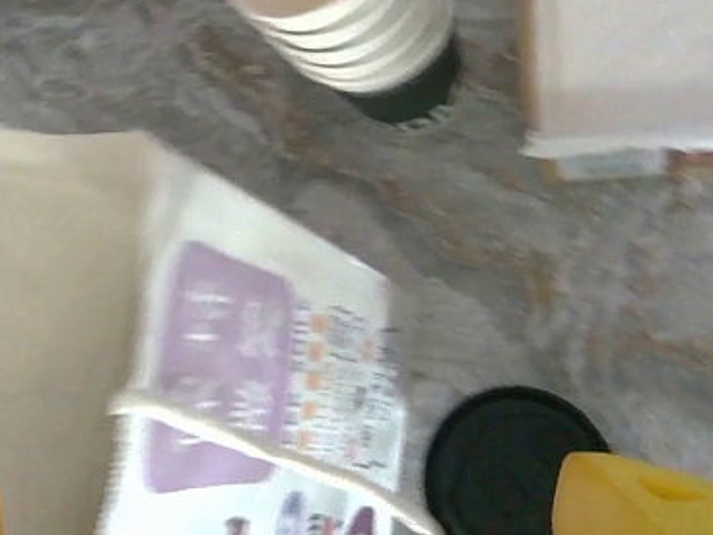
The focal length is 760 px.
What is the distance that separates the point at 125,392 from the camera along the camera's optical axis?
7.17 inches

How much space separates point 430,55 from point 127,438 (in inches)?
9.91

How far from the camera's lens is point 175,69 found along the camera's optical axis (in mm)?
542

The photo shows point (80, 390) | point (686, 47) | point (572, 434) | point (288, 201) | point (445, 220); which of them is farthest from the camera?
point (288, 201)

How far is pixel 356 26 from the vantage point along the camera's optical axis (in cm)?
32.2

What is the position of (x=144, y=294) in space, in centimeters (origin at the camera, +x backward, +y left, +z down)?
(-19.6, 5.6, 0.7)

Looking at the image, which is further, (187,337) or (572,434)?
(572,434)

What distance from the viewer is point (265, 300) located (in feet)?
0.866

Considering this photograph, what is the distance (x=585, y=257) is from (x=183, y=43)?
1.050 feet

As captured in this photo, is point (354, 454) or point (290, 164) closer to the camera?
point (354, 454)

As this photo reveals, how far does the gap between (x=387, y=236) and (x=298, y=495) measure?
0.200 metres

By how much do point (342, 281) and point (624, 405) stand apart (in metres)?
0.169

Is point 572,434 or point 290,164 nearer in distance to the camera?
point 572,434

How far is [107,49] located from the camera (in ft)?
1.863

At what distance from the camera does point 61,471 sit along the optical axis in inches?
7.59

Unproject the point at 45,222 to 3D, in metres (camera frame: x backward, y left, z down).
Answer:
(-0.212, 0.090, -0.013)

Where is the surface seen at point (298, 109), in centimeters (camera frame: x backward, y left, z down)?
(-50.0, 3.9, -10.5)

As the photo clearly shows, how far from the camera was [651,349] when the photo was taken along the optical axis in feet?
1.335

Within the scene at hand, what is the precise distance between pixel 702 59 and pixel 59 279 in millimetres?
340

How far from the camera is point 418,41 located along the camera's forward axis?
0.355 m

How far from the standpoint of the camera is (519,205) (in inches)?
17.40

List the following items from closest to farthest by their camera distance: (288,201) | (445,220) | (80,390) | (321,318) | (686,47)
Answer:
(80,390), (321,318), (686,47), (445,220), (288,201)

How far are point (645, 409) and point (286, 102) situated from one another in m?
0.283
